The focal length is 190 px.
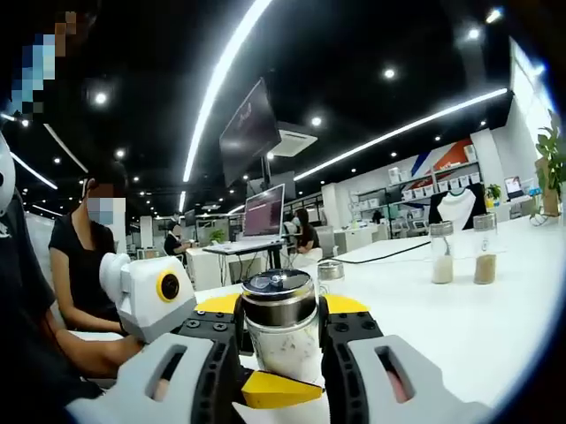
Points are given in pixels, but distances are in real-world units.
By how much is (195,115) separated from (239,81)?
98.4cm

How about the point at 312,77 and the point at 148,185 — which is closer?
the point at 312,77

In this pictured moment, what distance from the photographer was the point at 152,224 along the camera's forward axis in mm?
5348

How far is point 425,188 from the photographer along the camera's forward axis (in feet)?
12.263

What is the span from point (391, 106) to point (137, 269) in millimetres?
3967

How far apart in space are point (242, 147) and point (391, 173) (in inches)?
197.20

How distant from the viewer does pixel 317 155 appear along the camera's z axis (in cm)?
475.7

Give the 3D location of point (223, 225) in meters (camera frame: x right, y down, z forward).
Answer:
(-1.733, 0.416, 5.455)

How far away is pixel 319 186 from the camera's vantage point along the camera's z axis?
616.6 cm

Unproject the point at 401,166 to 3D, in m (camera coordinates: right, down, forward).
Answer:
(3.619, -1.360, 4.630)

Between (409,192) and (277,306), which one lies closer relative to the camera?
(277,306)

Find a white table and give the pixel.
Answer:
[495,309]

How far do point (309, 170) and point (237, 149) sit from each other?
4357 mm

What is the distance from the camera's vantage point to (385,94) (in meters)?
2.362

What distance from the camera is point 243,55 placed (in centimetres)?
161.1

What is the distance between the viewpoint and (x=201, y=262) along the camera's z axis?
184.5 cm

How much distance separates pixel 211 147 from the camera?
3.637m

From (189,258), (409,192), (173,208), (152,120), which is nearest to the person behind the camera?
(189,258)
